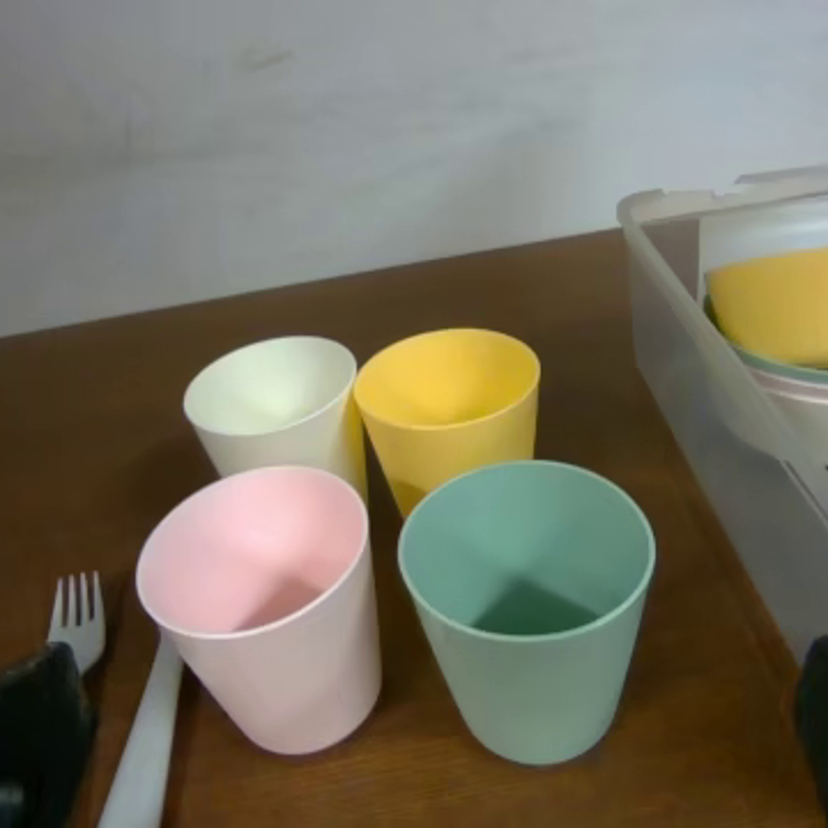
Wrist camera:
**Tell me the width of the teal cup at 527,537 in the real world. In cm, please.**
7 cm

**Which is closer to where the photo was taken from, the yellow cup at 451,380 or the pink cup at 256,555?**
The pink cup

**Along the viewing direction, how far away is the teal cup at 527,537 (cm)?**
27 cm

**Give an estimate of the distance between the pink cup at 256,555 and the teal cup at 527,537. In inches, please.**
4 in

